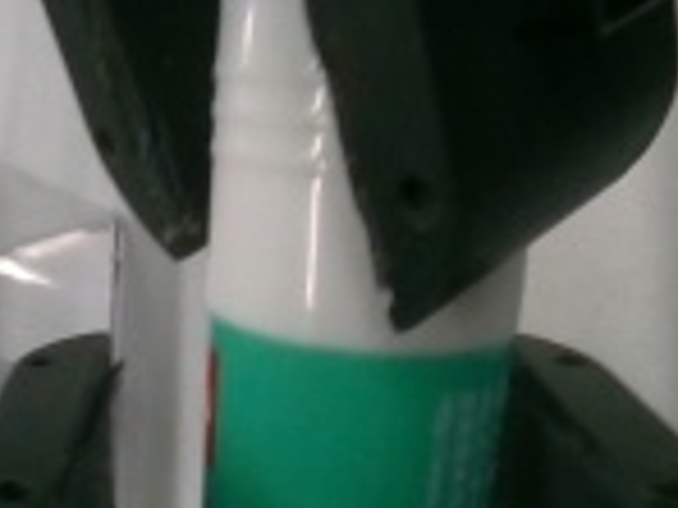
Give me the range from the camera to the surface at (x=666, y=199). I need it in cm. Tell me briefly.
Depth: 16 cm.

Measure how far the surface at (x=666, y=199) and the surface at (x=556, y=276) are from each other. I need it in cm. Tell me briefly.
Straight line: 2 cm.

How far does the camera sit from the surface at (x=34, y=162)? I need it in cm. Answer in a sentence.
The surface at (x=34, y=162) sits about 25 cm away.

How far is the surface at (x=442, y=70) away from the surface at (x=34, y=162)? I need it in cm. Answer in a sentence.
That's roughly 21 cm.

